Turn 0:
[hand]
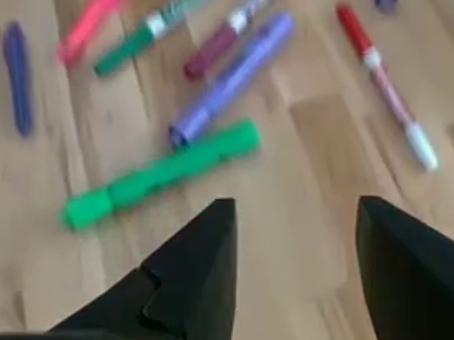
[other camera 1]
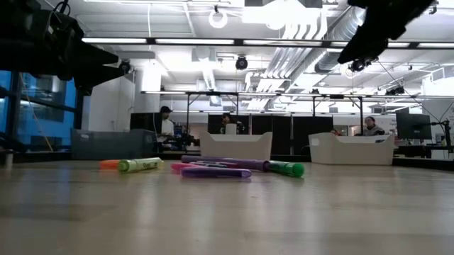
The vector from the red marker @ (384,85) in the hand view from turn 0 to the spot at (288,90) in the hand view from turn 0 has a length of 2.5 inches.
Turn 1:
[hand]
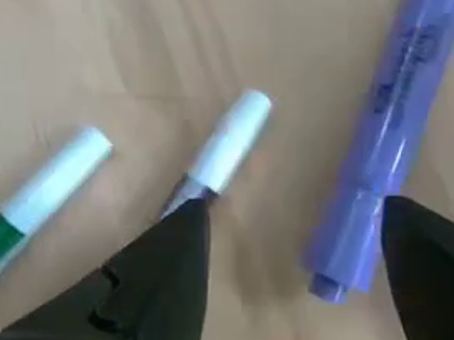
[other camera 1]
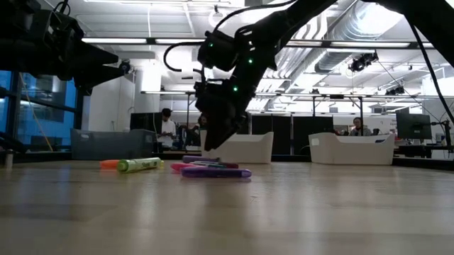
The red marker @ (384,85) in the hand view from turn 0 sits 13.8 inches from the camera.
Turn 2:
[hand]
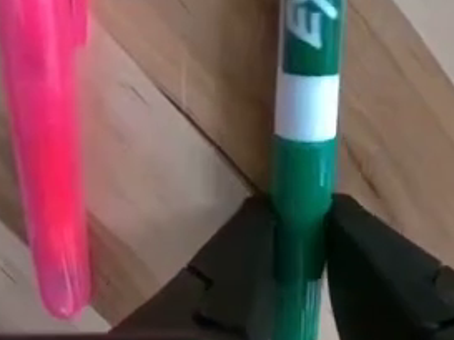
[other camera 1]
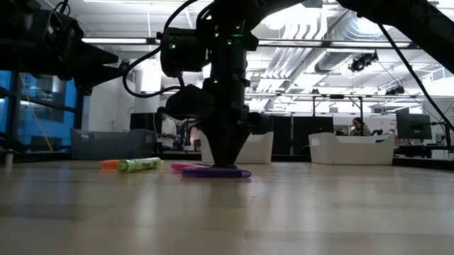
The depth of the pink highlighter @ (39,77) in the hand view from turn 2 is 3.2 inches.
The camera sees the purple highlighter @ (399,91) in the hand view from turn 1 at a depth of 5.5 inches.
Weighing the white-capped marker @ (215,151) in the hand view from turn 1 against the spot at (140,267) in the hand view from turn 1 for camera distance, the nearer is the spot at (140,267) in the hand view from turn 1.
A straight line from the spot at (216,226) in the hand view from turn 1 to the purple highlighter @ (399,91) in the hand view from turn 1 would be 2.4 inches long.
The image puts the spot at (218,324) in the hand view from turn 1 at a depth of 5.6 inches.
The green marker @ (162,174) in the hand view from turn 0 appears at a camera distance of 12.3 inches.
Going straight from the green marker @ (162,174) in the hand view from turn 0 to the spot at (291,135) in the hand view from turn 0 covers 3.4 inches.
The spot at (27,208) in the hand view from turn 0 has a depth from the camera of 12.6 inches.
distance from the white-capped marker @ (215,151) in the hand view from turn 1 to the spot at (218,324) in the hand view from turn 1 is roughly 1.7 inches
